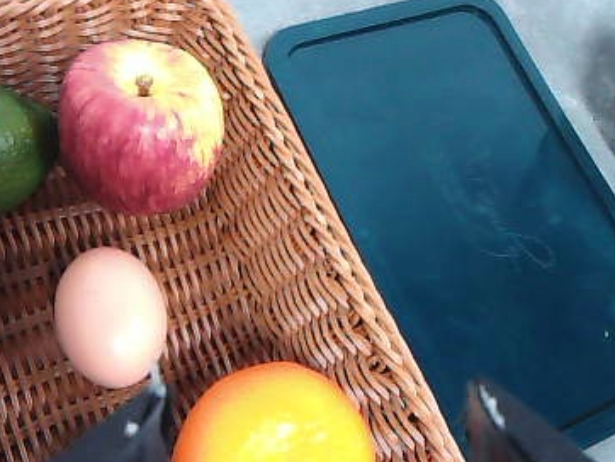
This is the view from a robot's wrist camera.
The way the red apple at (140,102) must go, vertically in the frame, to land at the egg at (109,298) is down.
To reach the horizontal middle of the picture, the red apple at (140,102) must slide right.
